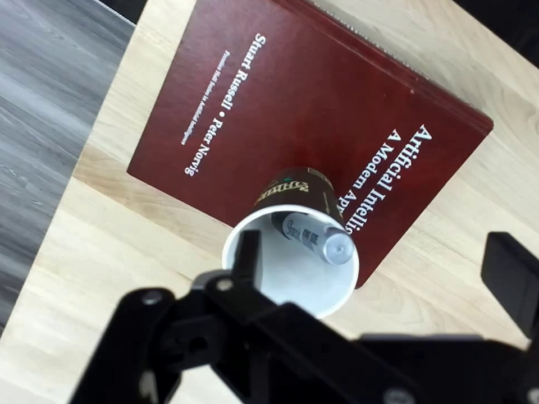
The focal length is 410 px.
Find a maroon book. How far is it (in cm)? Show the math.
Pixel: (272, 112)
Endpoints: (171, 64), (434, 196)
Size in pixels = √((434 − 171)² + (196 − 64)²) = 294 px
True size ≈ 24.1 cm
Distance = focal length × true size / size in pixels = 410 × 24.1 / 294 = 33.6 cm
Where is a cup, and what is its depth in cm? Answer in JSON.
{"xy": [300, 191], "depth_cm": 28.0}
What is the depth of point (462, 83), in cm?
34.8
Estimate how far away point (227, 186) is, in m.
0.363
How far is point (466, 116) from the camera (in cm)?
32.3
